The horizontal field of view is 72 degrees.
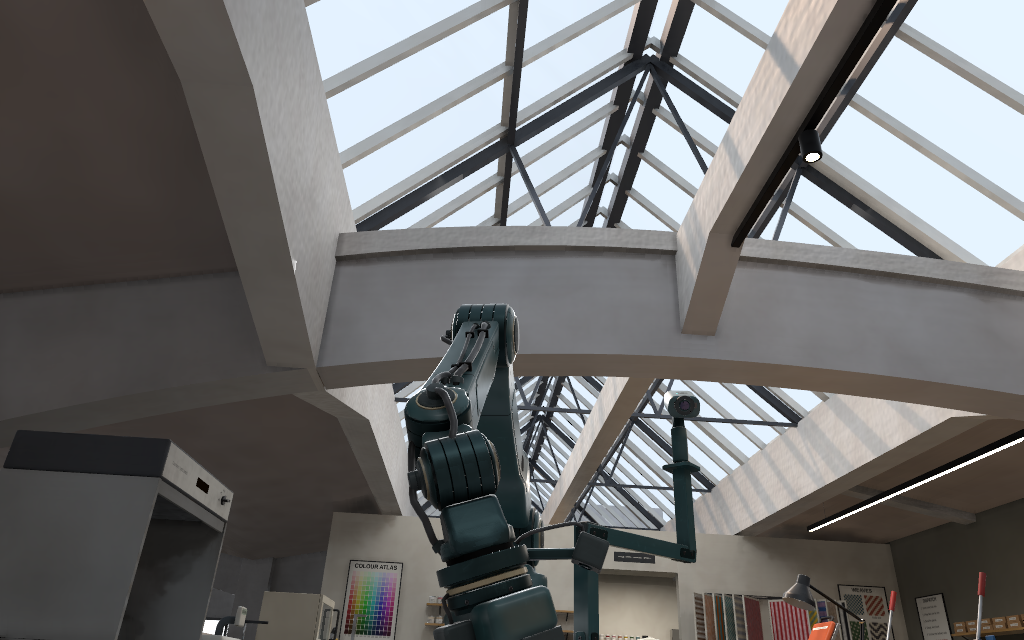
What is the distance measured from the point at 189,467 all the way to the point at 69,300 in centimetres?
205.7

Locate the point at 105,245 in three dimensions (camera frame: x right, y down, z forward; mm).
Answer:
(-1951, -358, 3364)

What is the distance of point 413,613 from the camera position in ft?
25.272

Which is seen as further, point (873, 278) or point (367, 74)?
point (873, 278)

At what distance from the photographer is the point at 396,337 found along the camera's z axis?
11.836 feet

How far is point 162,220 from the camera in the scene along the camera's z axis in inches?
128.49

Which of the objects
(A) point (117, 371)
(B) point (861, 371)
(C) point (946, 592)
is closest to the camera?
(A) point (117, 371)

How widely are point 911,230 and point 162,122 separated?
4.488 meters

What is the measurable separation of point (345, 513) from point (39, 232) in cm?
561.0

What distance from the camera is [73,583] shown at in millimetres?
1762

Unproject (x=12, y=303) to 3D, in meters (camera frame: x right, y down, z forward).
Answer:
(-2.534, -0.084, 3.555)

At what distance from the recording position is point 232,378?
3.453 m

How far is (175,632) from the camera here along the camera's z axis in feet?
7.429

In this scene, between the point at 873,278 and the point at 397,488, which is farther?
the point at 397,488

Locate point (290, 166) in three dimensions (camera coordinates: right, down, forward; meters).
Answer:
(-0.895, -0.620, 2.831)

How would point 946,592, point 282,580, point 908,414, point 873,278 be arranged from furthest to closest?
1. point 282,580
2. point 946,592
3. point 908,414
4. point 873,278

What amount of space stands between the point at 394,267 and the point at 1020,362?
3.419m

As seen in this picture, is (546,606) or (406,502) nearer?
(546,606)

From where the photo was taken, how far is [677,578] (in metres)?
8.080

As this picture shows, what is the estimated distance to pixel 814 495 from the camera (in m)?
6.662

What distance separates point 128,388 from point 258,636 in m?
1.588

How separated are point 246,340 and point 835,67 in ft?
9.452

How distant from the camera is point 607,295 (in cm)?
380.5
